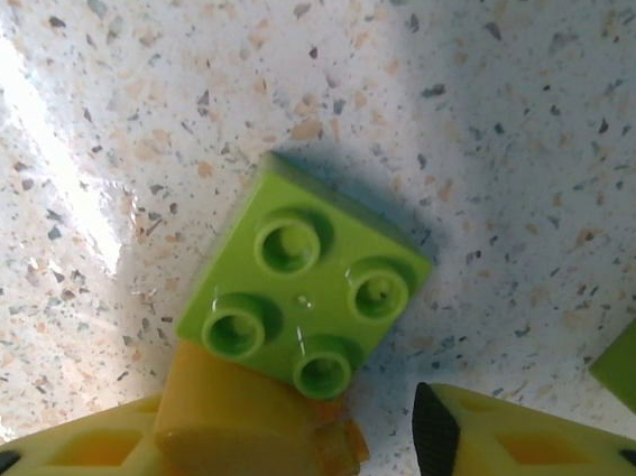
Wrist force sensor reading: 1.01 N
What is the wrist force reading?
1.01 N
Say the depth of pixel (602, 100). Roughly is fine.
~8 centimetres
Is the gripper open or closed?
The gripper is open.
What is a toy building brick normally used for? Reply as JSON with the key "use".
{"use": "building toy models and structures"}
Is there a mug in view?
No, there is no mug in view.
